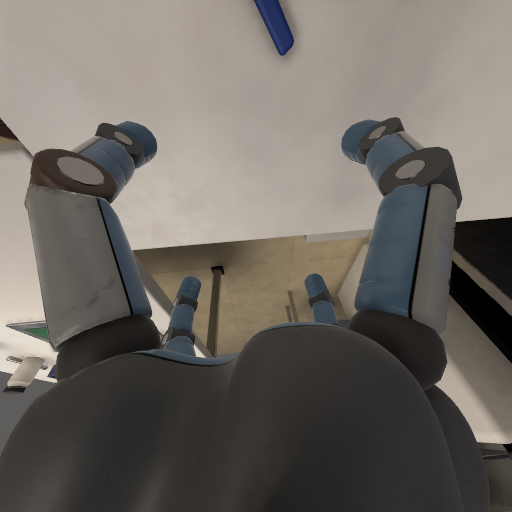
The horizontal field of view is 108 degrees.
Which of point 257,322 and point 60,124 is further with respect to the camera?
point 257,322

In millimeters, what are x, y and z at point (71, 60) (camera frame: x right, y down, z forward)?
(-192, -204, 194)

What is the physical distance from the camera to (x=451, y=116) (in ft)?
0.84

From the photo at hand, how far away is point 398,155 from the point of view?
3.04 inches

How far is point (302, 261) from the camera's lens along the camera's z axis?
1.62m

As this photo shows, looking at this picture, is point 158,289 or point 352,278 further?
point 352,278

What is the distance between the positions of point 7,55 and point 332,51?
33.6cm

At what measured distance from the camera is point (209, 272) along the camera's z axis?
163.1cm

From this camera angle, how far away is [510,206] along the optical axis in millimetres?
383

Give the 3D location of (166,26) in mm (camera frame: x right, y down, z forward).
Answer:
(-88, -225, 183)

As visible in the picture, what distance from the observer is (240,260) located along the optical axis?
5.075ft

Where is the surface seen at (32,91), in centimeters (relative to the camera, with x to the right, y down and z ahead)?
(-25.0, -18.4, 20.8)

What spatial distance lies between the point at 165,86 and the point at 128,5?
5.7 centimetres

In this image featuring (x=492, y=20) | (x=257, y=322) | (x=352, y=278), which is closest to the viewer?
(x=492, y=20)

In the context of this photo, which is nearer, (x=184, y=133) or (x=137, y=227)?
(x=184, y=133)

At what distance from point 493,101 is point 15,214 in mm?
737

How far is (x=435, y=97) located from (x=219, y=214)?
0.34 meters

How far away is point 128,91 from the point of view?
214mm

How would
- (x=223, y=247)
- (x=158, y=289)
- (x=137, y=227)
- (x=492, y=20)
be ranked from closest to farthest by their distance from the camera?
1. (x=492, y=20)
2. (x=137, y=227)
3. (x=158, y=289)
4. (x=223, y=247)

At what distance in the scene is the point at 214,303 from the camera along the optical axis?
1.35 m

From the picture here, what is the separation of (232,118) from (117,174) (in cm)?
21.5

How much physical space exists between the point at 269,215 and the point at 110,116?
10.16 inches

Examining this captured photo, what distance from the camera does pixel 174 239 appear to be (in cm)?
37.9
